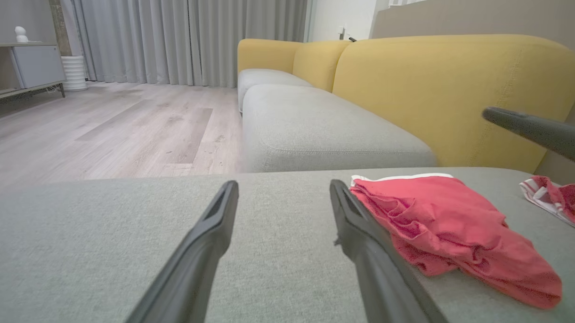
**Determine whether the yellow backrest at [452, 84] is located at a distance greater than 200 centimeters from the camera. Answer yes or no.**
no

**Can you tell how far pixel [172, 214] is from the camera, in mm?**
approx. 262 millimeters

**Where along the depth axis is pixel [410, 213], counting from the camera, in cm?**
approx. 20.5 centimeters

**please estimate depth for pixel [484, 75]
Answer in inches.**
approx. 24.5 inches

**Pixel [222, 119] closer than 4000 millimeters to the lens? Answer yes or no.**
yes

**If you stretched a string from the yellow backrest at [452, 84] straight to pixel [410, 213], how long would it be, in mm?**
approx. 701 millimeters

